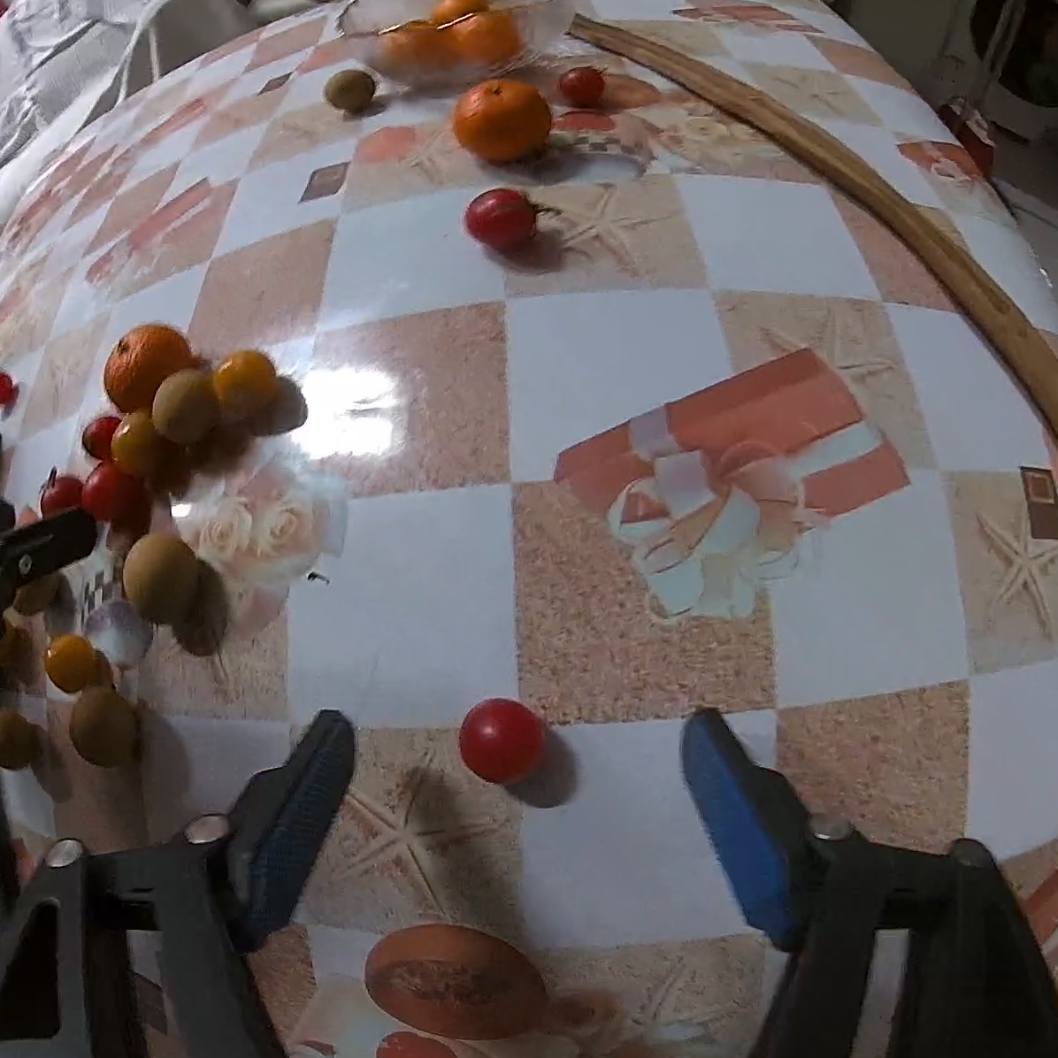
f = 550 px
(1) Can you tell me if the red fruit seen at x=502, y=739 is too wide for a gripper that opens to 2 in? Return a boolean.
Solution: false
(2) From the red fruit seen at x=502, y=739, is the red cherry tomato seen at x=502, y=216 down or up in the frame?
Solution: up
